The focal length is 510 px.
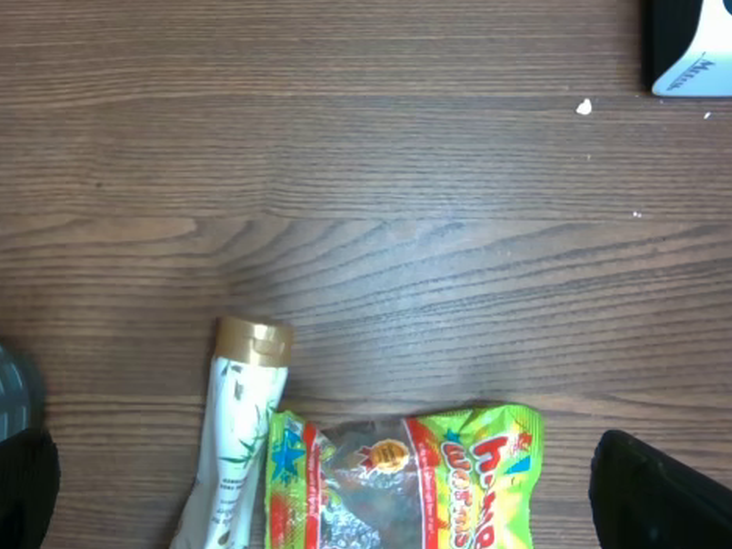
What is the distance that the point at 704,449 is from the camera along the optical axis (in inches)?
14.67

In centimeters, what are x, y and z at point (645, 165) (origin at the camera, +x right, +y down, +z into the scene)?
(19.9, -7.9, 38.2)

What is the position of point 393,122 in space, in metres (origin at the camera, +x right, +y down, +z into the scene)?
(0.019, -0.108, 0.365)

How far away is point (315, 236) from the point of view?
1.161 feet

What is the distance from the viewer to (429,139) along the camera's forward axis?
36.7 centimetres

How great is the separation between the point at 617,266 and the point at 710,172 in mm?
99

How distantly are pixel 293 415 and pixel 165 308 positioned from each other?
115 millimetres

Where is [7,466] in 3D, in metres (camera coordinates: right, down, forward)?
(-0.060, 0.032, 0.079)

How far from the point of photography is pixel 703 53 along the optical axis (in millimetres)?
337

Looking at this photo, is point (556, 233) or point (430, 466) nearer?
point (430, 466)

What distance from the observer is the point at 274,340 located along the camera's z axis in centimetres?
30.4

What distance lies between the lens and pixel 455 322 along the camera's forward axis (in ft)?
1.18

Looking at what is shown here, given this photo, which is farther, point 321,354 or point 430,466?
point 321,354

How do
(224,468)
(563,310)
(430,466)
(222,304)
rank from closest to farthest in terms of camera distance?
(224,468) < (430,466) < (222,304) < (563,310)

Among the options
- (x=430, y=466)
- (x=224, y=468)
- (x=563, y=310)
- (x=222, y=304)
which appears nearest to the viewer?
(x=224, y=468)

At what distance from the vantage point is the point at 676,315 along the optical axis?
1.237ft

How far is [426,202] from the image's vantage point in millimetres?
364

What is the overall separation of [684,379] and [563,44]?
0.25 meters

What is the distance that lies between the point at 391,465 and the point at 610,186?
0.25 metres

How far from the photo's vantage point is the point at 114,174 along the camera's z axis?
13.47 inches

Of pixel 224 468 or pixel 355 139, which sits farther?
pixel 355 139

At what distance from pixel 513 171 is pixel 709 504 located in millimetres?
329

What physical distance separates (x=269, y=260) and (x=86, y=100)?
17.4 cm
